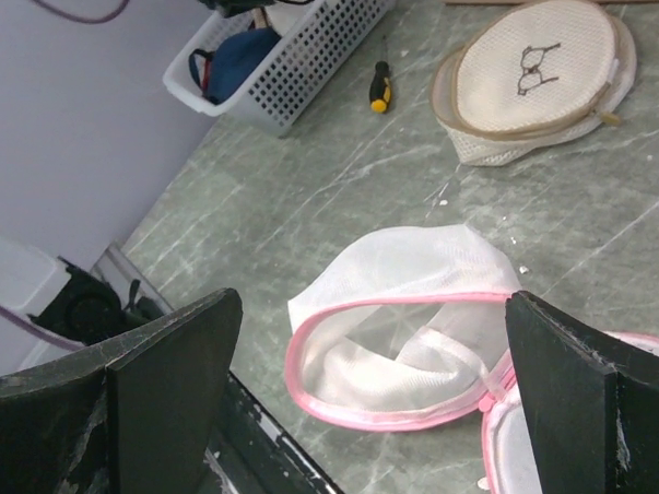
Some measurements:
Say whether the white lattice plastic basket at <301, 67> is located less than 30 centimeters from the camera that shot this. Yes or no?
no
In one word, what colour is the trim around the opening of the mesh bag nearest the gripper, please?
Pink
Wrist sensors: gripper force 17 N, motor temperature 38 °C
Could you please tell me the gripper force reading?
The gripper force reading is 17 N.
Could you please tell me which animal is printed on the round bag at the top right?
The print on that round bag is not an animal but a line drawing of a bra.
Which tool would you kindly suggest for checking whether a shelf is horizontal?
A spirit level
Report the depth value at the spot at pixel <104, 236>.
Somewhere near 82.0 centimeters.
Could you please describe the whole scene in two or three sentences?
A gripper with two dark jaws is positioned over a grey, marble-patterned surface, with an open white mesh bag in front of it. Another mesh bag, a small screwdriver and a plastic basket holding some items lie further back. A pale wall and some dark equipment are visible on the left.
